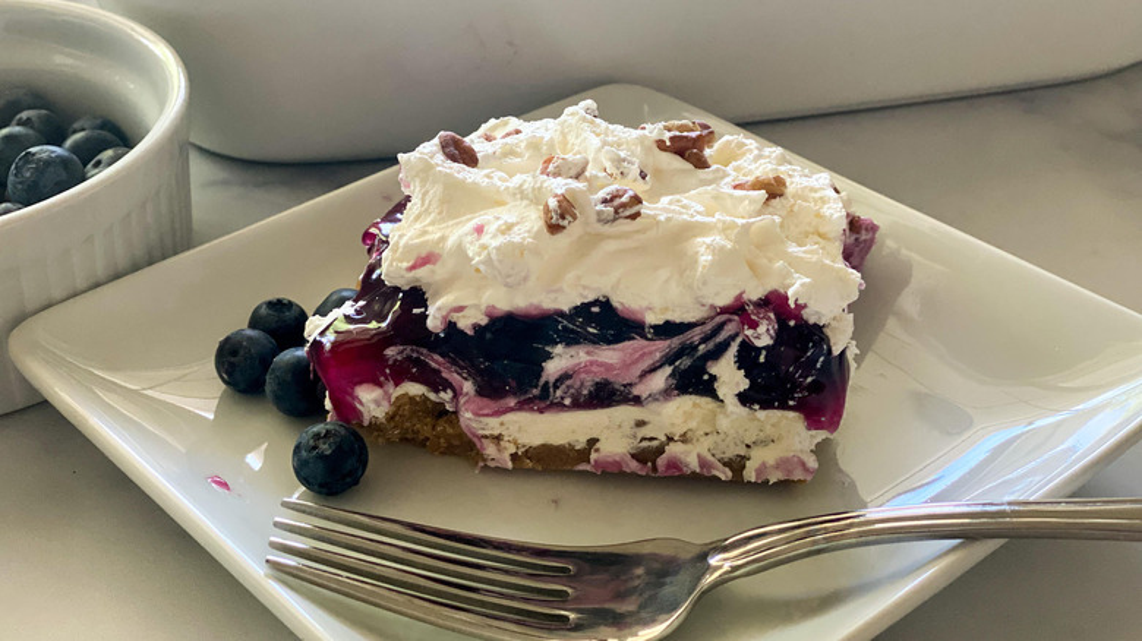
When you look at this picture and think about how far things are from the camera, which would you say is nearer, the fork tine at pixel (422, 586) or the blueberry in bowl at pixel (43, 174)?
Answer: the fork tine
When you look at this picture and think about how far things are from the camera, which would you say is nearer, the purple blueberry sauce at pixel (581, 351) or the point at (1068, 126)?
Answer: the purple blueberry sauce at pixel (581, 351)
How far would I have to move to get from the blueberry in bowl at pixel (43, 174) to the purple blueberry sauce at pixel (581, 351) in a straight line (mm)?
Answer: 103 mm
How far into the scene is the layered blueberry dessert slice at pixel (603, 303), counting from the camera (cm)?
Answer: 24.7 cm
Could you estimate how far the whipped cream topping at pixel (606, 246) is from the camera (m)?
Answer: 0.245 m
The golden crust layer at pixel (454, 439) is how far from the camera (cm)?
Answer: 25.9 cm
